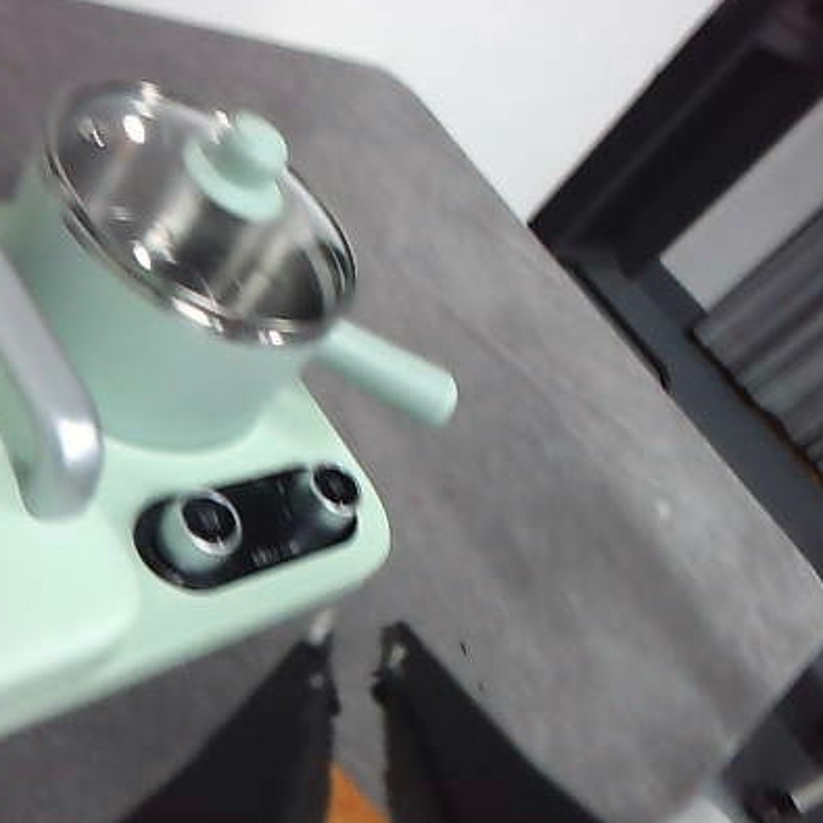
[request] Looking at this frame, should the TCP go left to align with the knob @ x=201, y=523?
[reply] yes
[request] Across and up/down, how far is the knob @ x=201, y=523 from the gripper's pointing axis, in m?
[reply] left 0.068 metres / down 0.109 metres
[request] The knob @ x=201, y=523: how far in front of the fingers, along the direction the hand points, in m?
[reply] ~0.262 metres
